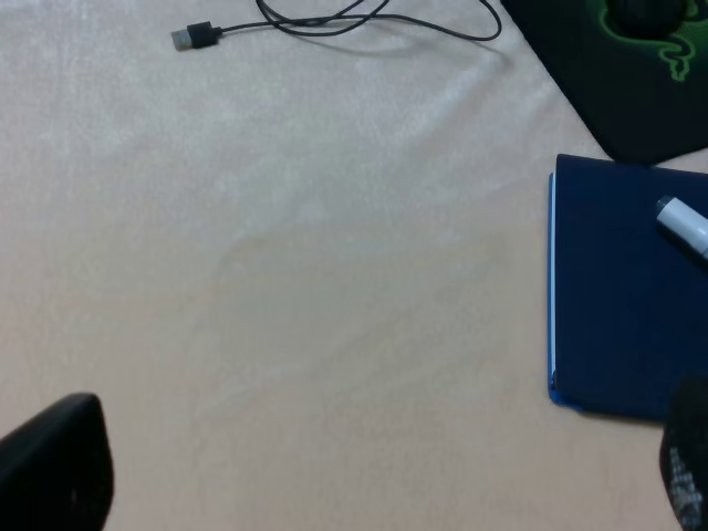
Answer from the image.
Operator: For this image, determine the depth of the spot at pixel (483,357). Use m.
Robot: 0.37 m.
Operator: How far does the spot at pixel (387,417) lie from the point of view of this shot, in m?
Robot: 0.35 m.
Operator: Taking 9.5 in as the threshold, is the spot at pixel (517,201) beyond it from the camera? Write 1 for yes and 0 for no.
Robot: 1
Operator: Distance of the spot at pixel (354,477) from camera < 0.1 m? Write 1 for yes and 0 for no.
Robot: 0
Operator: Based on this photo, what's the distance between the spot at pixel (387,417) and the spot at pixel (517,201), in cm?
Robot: 16 cm.
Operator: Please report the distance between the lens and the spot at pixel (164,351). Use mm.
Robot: 370 mm.
